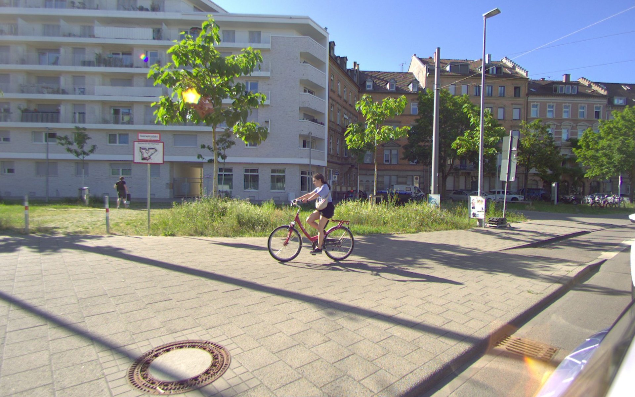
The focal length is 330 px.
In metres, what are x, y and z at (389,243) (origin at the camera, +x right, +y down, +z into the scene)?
(1.95, 1.20, 8.39)

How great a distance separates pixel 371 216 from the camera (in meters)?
12.1

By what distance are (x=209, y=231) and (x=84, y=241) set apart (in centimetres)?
279

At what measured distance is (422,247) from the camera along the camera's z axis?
314 inches

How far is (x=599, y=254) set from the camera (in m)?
8.50

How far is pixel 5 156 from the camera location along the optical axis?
1309 inches

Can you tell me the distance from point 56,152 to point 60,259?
3569 centimetres

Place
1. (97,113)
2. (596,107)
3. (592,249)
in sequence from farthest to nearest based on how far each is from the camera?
(596,107) → (97,113) → (592,249)

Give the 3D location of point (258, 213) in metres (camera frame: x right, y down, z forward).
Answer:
(-1.78, 0.60, 10.63)

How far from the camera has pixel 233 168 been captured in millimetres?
34421

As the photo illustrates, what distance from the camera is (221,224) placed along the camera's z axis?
396 inches

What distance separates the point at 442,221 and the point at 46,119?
3833cm

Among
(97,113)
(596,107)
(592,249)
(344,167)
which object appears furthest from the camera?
(596,107)

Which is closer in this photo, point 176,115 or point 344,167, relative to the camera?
point 176,115

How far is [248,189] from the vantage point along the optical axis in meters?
34.7

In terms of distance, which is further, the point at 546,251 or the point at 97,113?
the point at 97,113

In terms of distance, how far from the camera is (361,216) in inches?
485

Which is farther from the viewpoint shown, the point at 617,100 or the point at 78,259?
the point at 617,100

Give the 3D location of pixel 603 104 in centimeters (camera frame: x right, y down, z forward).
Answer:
(4539, -1363, 5139)

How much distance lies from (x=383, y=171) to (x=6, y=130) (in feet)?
148

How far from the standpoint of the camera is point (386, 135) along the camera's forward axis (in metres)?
13.1

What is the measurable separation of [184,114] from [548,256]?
10308 mm

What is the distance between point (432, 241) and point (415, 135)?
26.8m
